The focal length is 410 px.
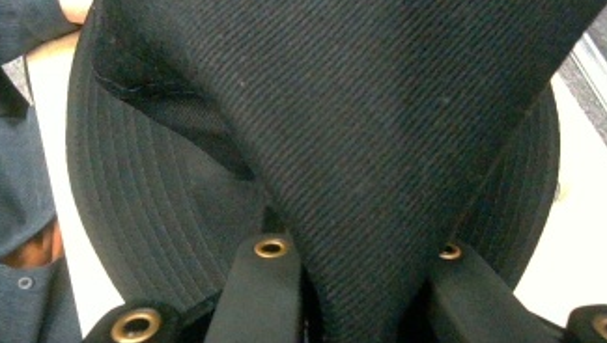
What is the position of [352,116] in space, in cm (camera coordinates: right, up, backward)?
(0.8, 0.9, -6.4)

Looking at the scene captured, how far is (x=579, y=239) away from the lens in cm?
44.3

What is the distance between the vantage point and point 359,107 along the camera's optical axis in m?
0.064

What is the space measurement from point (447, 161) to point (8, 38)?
53.7 cm

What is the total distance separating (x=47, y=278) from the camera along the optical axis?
415mm

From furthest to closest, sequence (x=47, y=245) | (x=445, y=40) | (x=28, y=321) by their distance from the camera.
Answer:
(x=47, y=245) → (x=28, y=321) → (x=445, y=40)

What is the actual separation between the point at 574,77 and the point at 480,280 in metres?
1.451

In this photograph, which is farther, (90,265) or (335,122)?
(90,265)

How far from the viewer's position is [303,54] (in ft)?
0.213

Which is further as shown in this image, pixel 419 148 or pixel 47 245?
pixel 47 245

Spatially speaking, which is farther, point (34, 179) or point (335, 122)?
point (34, 179)

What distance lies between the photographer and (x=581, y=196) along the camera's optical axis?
0.459m

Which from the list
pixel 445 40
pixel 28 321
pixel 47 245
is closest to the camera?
pixel 445 40

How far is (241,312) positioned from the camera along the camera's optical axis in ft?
0.206

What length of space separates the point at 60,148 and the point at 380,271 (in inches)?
19.22

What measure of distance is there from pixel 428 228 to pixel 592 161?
1.690 ft

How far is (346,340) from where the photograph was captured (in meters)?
0.068

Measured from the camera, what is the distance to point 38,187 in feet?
1.510

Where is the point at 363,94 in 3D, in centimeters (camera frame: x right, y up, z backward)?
(0.9, 1.2, -6.3)

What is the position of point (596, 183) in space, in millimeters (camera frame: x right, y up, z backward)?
(331, -14, -465)

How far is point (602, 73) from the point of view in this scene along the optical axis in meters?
1.251

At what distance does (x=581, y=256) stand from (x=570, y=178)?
0.088 metres
